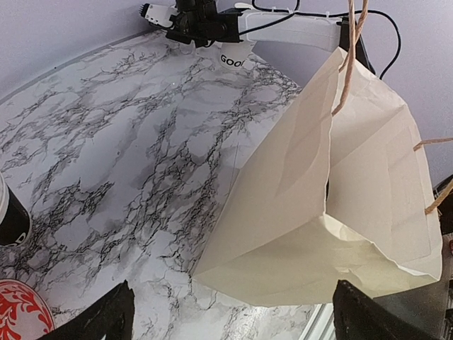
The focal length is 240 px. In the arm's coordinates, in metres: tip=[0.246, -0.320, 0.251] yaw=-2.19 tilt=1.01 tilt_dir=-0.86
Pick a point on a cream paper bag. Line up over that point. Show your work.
Cream paper bag: at (282, 246)
Going straight down, the gripper lands at: (173, 301)
Offset right in the picture: about 0.032 m
Offset up in the picture: about 0.028 m
Picture right, in the arm's axes = (cos(yaw), sin(yaw)) = (cos(-2.19), sin(-2.19)) = (-0.580, -0.814)
Picture up, in the arm's axes = (-sin(yaw), cos(yaw)) = (0.814, -0.580)
Move = offset right * picture right + offset up * picture up = 0.032 * (-0.580, -0.814) + 0.028 * (0.814, -0.580) = (0.004, -0.042) m
Goal = tip + move = (0.246, -0.320) + (0.004, -0.042) = (0.250, -0.362) m
Distance to move = sqrt(0.004^2 + (-0.042)^2) = 0.042 m
Lined up to begin with (within 0.02 m)? 0.042 >= 0.02, so no
